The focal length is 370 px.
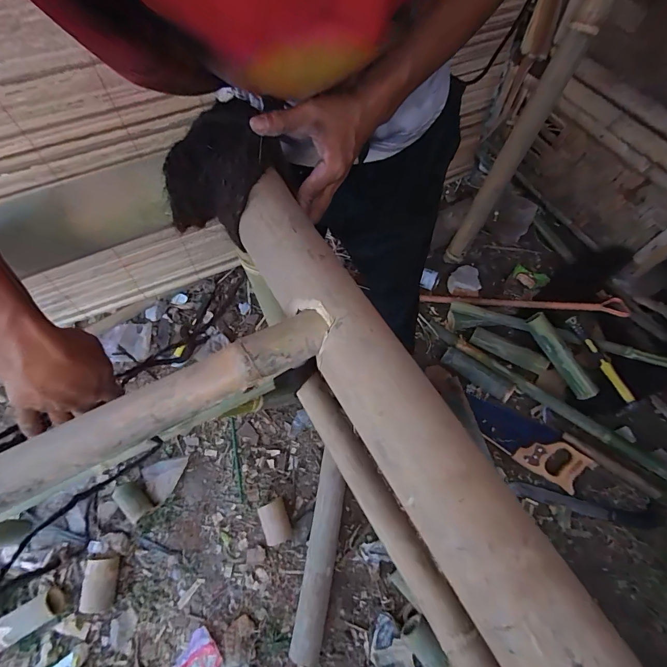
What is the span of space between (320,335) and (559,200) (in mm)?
1298

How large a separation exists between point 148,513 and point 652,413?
1.485 m

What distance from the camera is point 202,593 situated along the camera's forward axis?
93.2cm

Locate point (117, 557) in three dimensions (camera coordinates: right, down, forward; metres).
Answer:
(-0.544, 0.563, 0.933)

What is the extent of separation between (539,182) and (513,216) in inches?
5.20

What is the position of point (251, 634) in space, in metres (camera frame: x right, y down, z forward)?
(-0.195, 0.717, 0.883)

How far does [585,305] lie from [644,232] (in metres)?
0.262

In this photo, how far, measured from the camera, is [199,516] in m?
1.007

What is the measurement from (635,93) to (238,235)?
1.241 metres

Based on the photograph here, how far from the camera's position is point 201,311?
1.248 metres

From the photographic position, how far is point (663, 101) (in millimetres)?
980

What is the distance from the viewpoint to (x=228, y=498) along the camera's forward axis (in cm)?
102.2

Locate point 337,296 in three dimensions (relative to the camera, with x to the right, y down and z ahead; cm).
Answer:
(0.3, -3.0, 30.6)

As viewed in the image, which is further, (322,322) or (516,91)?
(516,91)

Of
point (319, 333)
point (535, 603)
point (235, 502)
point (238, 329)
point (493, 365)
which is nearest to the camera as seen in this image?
point (535, 603)

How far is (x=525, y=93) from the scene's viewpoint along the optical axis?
126.8 centimetres

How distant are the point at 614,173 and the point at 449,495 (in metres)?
1.301

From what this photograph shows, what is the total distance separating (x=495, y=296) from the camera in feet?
4.104

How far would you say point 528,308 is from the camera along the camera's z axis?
3.837ft

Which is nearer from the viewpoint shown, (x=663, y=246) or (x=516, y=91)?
(x=663, y=246)

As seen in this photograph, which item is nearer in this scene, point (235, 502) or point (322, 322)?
point (322, 322)

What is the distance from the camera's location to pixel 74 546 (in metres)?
0.956

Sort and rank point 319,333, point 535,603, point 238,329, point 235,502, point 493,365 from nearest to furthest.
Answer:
point 535,603 → point 319,333 → point 235,502 → point 493,365 → point 238,329
